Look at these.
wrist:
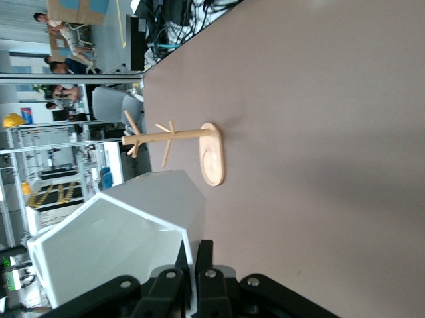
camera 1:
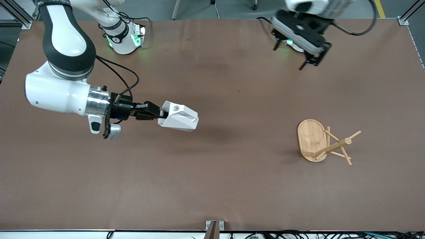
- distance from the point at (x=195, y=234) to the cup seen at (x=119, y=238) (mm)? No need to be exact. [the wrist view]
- 64 millimetres
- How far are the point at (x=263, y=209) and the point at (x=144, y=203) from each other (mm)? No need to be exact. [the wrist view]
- 615 millimetres
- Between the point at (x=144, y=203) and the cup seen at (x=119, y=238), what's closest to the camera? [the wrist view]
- The point at (x=144, y=203)
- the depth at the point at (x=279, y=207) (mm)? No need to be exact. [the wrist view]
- 654 millimetres
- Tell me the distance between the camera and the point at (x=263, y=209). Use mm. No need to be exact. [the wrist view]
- 714 millimetres
